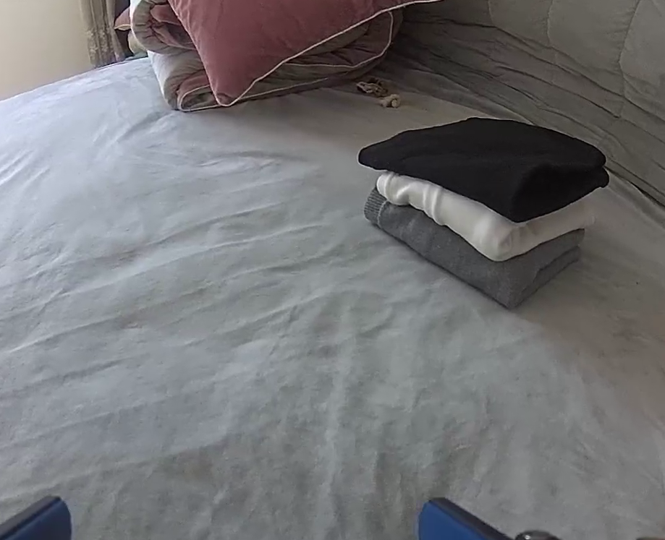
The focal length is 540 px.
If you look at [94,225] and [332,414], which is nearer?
[332,414]

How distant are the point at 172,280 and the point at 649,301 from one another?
47.6 centimetres

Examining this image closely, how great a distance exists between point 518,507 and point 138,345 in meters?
0.323

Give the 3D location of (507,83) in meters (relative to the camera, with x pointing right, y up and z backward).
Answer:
(0.307, 0.329, -0.864)

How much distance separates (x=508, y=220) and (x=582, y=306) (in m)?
0.117

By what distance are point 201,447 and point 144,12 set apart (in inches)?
34.20

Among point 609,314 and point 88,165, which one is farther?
point 88,165

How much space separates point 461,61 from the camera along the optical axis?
3.101ft

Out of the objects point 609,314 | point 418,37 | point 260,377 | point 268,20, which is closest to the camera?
point 260,377

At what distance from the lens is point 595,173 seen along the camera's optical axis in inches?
18.93

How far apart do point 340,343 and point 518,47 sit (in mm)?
664

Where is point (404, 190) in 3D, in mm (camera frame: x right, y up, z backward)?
(70, 78, -522)

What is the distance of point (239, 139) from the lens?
809 mm

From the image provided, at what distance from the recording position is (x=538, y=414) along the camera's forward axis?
1.207ft

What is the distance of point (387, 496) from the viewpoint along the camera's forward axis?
312mm

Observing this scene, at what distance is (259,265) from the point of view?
52.4 centimetres

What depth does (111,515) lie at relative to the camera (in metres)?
0.292

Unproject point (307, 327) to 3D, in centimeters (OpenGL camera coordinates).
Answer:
(-2.1, -4.8, -44.9)

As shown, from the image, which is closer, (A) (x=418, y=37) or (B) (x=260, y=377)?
(B) (x=260, y=377)

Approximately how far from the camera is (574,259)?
0.532m

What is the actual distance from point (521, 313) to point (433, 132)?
0.210m

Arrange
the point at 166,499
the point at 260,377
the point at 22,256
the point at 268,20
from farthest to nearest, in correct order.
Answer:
the point at 268,20 > the point at 22,256 > the point at 260,377 > the point at 166,499

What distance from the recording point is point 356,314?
465mm
